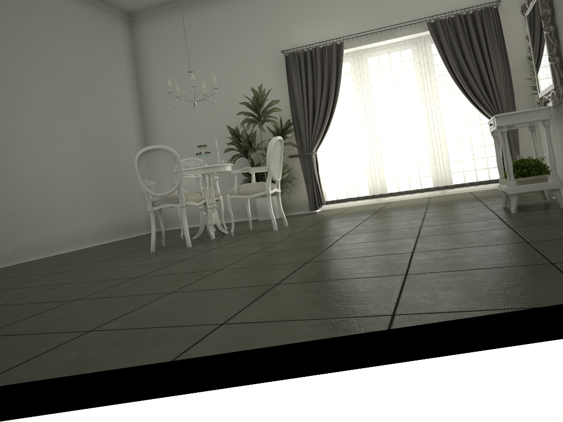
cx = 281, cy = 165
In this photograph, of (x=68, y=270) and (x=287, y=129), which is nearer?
(x=68, y=270)

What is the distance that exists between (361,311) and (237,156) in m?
6.14

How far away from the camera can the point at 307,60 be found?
766 cm

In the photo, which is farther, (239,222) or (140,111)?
(140,111)

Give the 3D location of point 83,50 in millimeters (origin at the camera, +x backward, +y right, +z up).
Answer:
(-7634, -3108, 1807)

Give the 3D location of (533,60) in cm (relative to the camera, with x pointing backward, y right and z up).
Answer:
(-437, 227, 95)

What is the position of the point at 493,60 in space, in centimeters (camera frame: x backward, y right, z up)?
(-683, 299, 148)

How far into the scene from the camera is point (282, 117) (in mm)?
8056

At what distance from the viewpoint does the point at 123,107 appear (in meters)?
8.41

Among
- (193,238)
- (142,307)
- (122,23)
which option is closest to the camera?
(142,307)

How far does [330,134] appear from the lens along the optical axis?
304 inches

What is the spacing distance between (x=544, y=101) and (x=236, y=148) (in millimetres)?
5106

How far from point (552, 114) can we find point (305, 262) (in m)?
2.84

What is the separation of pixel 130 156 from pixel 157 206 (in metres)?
3.70

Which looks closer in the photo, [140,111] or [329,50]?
[329,50]

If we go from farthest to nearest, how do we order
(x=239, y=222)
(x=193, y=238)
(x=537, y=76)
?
1. (x=239, y=222)
2. (x=193, y=238)
3. (x=537, y=76)

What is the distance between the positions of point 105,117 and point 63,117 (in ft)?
3.10

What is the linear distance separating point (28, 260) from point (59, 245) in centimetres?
55

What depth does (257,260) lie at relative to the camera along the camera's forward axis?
10.7ft

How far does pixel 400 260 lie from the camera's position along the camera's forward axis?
8.32 ft

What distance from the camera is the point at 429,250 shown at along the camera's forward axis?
271cm

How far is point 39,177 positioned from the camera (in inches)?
252

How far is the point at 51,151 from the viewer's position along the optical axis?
6680mm
